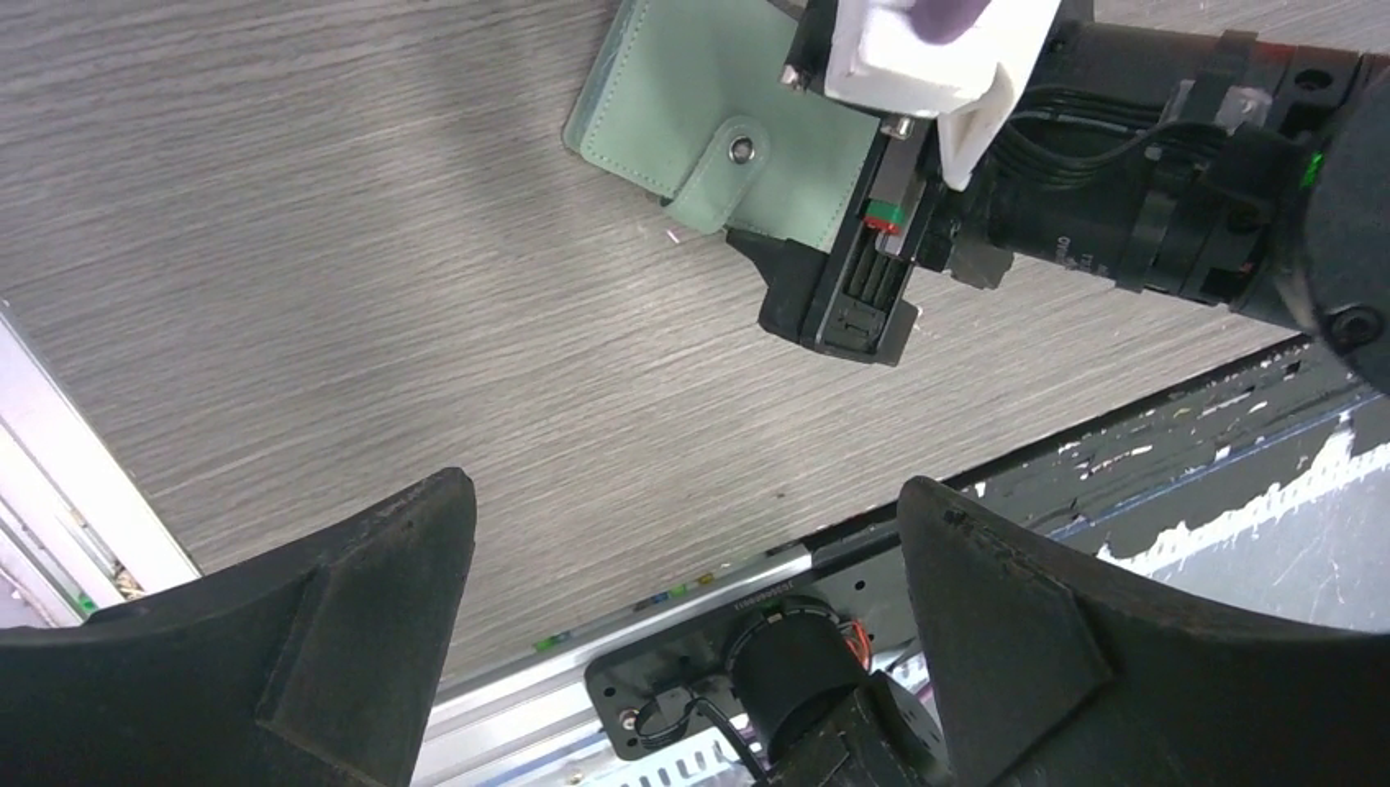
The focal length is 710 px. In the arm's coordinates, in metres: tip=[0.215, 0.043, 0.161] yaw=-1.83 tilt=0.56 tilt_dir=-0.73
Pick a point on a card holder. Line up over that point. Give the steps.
Card holder: pixel (744, 148)
Going straight down, the gripper lands at: (583, 309)
Offset right in the picture: about 0.064 m
Offset up in the picture: about 0.060 m
Picture right, in the arm's axes = (cos(yaw), sin(yaw)) = (cos(-1.83), sin(-1.83)) = (-0.256, -0.967)
Picture up, in the arm's axes = (-sin(yaw), cos(yaw)) = (0.967, -0.256)
Move = offset right * picture right + offset up * picture up = 0.064 * (-0.256, -0.967) + 0.060 * (0.967, -0.256) = (0.042, -0.077) m
Target = tip + move = (0.215, 0.043) + (0.042, -0.077) = (0.257, -0.034) m
Distance to move = sqrt(0.042^2 + (-0.077)^2) = 0.088 m
Already lined up (within 0.02 m)? 0.088 >= 0.02, so no
